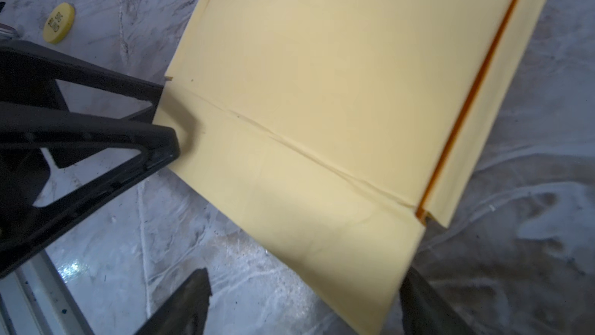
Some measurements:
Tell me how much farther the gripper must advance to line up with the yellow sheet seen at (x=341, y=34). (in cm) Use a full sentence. The gripper's remaining advance to be level with the yellow sheet seen at (x=341, y=34) is 5.5 cm.
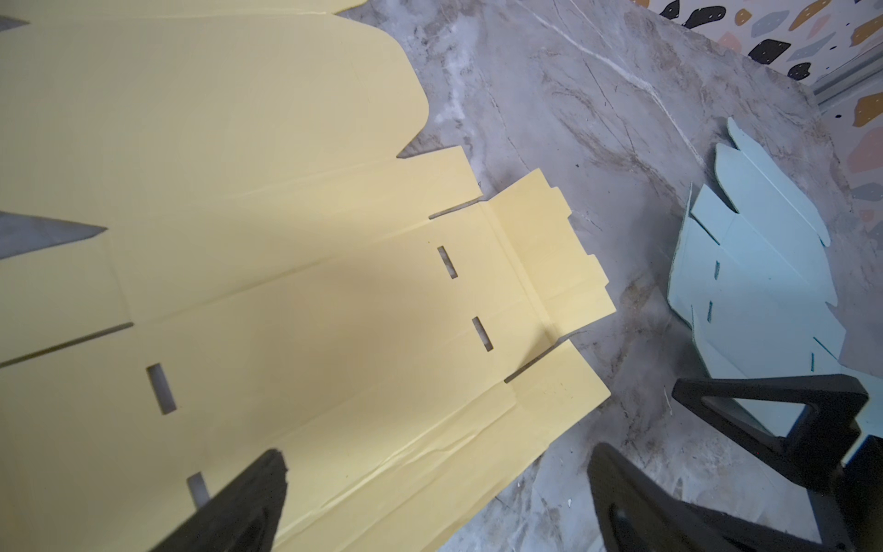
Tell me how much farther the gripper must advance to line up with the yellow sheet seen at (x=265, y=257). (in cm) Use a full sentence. The gripper's remaining advance to be level with the yellow sheet seen at (x=265, y=257) is 8.4 cm.
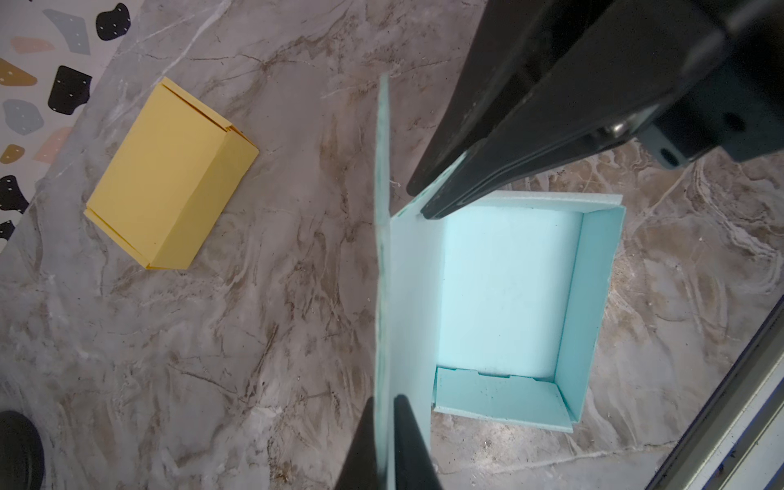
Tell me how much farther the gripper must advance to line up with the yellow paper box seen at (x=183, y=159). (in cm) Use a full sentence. The gripper's remaining advance to be level with the yellow paper box seen at (x=183, y=159) is 21.9 cm.
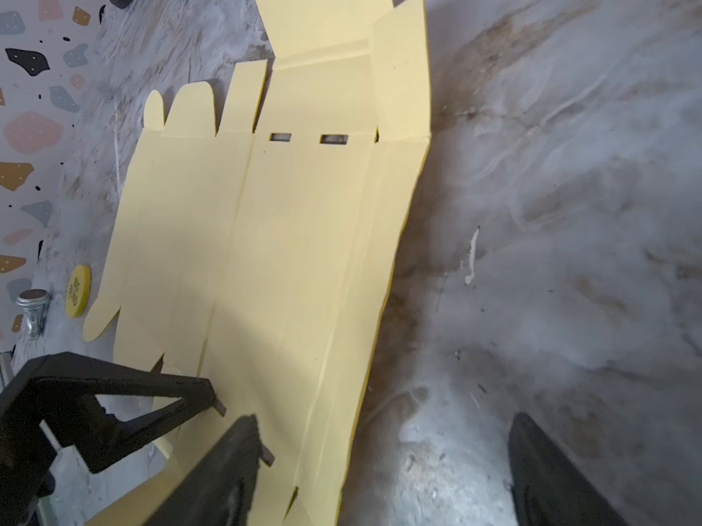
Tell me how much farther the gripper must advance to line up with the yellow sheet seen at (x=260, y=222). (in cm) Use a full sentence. The gripper's remaining advance to be level with the yellow sheet seen at (x=260, y=222) is 12.1 cm.
